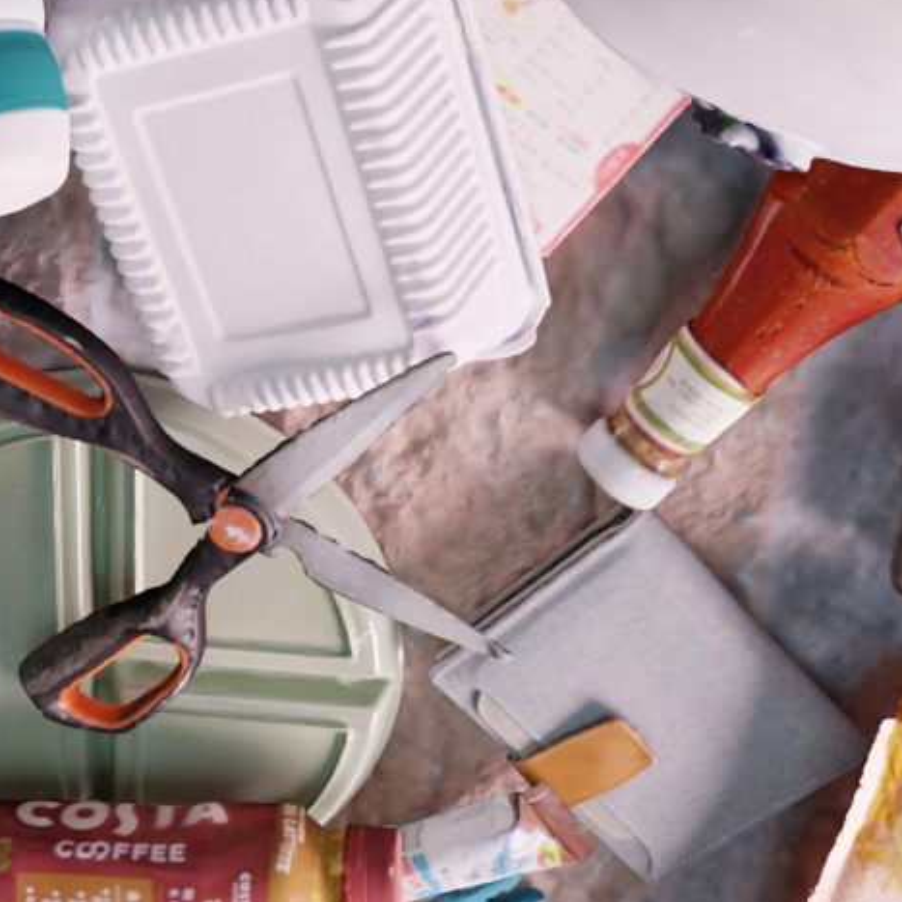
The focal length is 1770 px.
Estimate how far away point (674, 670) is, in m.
0.634
